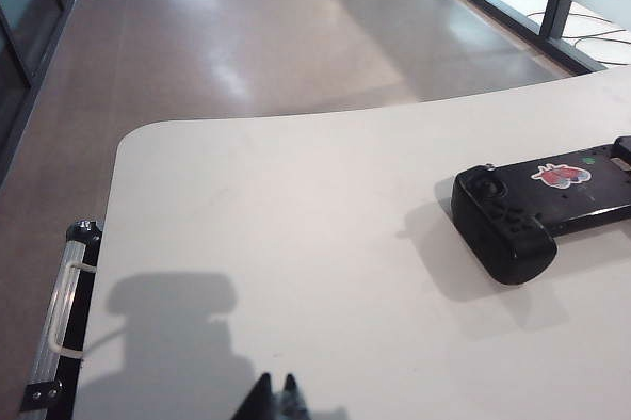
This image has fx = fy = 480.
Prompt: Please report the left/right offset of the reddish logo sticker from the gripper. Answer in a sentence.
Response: I need to move sideways to line up with the reddish logo sticker, and the move is 8.5 inches right.

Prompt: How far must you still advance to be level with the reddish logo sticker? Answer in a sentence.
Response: In the pointing direction, the distance still to close between the jaws and the reddish logo sticker is 12.8 inches.

